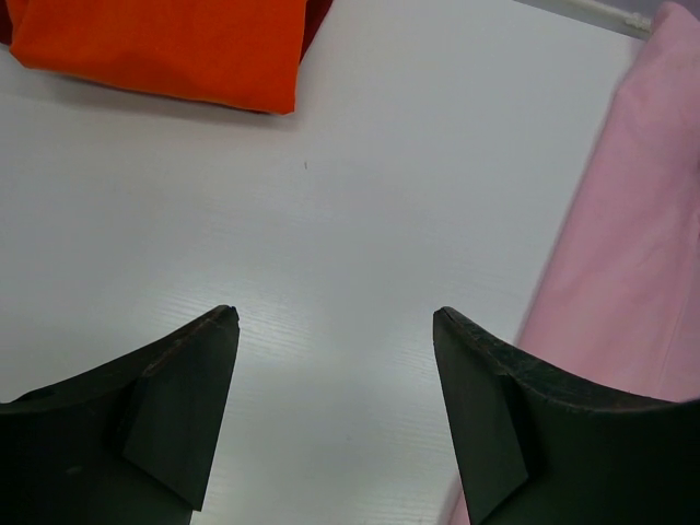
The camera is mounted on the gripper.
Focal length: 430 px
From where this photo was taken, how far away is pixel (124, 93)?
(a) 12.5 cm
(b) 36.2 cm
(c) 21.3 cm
(b)
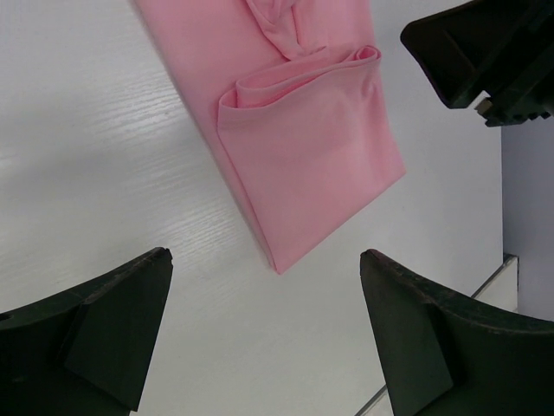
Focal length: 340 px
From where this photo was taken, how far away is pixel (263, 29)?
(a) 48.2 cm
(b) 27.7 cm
(b)
